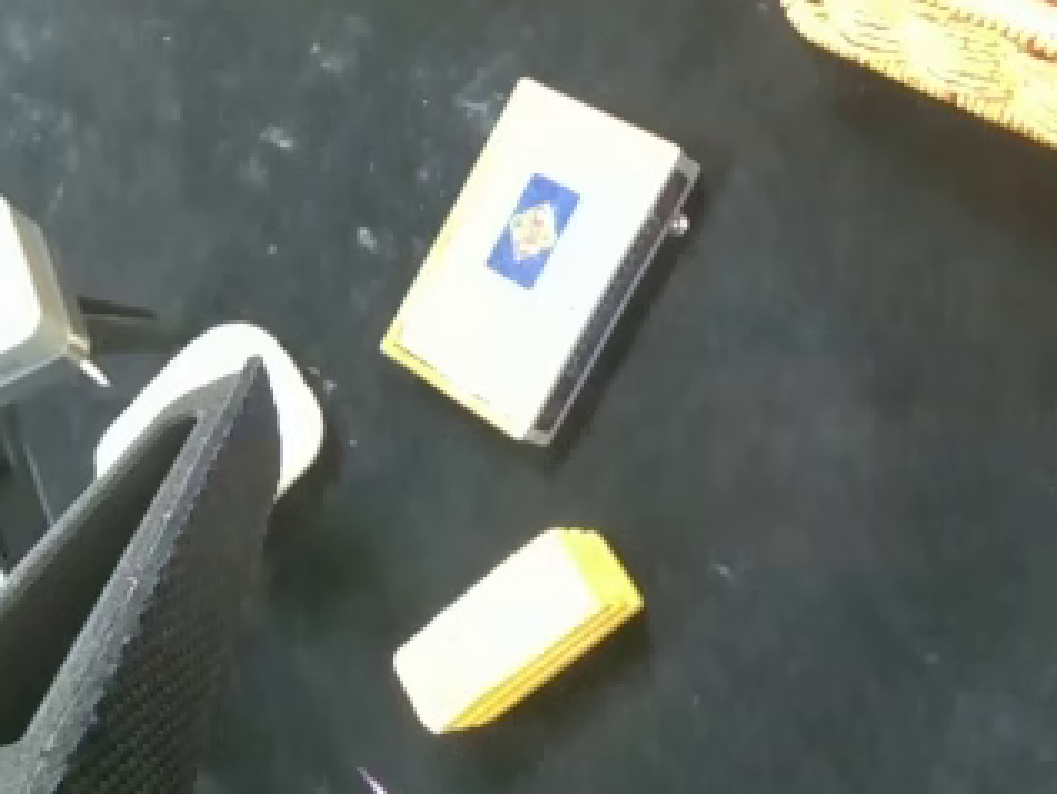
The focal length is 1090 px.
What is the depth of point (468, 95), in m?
0.37
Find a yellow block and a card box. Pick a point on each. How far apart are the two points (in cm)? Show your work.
Yellow block: pixel (518, 628), depth ≈ 30.2 cm
Card box: pixel (538, 255), depth ≈ 33.1 cm
Offset across the image ≈ 11.0 cm
Depth offset = 33.1 − 30.2 = 2.9 cm
Distance = √(offset across the image² + depth offset²) = √(11.0² + 2.9²) = 11.4 cm
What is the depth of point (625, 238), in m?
0.32
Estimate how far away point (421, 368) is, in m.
0.35
